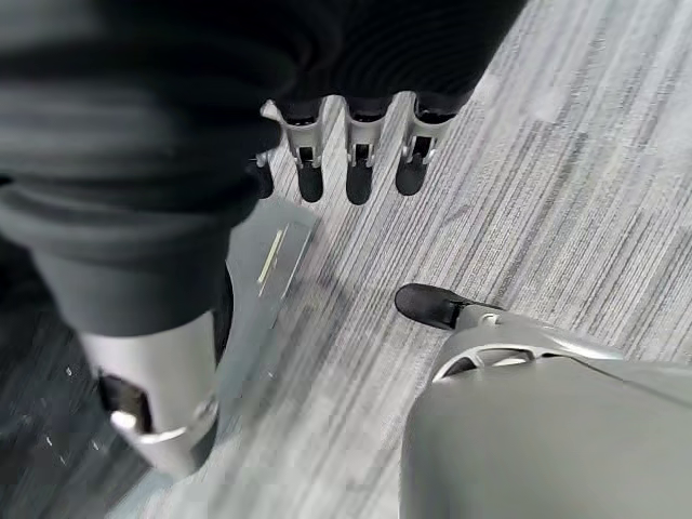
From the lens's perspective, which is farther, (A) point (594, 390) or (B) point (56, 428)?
(B) point (56, 428)

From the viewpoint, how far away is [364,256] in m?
0.61

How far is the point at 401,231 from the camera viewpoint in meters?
0.59

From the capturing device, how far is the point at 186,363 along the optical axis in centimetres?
7.4

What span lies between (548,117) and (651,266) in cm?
27.4

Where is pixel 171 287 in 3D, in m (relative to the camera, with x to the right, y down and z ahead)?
(-0.028, 0.002, 0.062)

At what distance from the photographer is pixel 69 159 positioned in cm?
4.6

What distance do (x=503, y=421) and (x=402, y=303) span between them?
0.45 m

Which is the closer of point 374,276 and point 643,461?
point 643,461

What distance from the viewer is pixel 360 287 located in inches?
24.13

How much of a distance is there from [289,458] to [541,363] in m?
0.60

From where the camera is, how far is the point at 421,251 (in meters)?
0.59

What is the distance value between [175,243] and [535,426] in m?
0.13

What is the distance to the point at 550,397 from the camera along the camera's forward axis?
13.4cm

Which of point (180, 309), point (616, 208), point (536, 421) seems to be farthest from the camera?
point (616, 208)

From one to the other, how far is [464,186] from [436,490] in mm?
540

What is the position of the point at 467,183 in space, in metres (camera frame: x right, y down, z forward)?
(0.230, -0.153, 0.569)

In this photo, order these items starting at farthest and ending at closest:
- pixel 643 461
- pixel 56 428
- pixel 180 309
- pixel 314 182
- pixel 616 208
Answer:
pixel 616 208
pixel 56 428
pixel 314 182
pixel 643 461
pixel 180 309

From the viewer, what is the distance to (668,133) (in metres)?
0.50

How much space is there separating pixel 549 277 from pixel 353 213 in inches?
13.20

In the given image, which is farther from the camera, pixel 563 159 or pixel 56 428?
pixel 563 159

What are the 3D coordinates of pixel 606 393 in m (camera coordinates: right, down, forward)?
(0.108, 0.046, 0.133)

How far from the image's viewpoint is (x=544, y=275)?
547 mm
